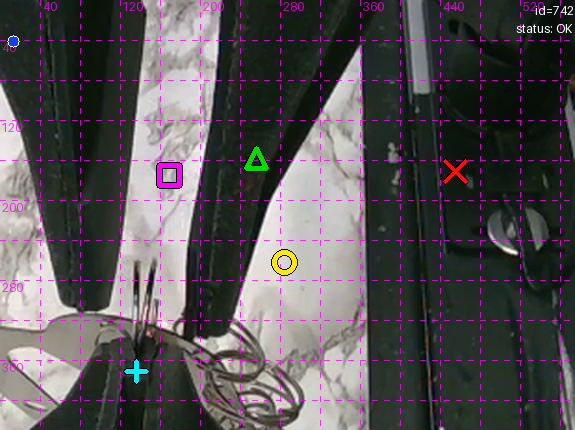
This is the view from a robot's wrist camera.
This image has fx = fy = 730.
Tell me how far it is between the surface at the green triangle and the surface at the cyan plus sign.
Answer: About 4.2 centimetres
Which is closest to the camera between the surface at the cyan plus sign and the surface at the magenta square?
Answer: The surface at the cyan plus sign
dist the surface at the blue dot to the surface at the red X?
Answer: About 34.9 centimetres
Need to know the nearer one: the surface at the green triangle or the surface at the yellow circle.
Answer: The surface at the green triangle
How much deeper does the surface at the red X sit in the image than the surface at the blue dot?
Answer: About 32.3 centimetres
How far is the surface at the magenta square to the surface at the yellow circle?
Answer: About 9.0 centimetres
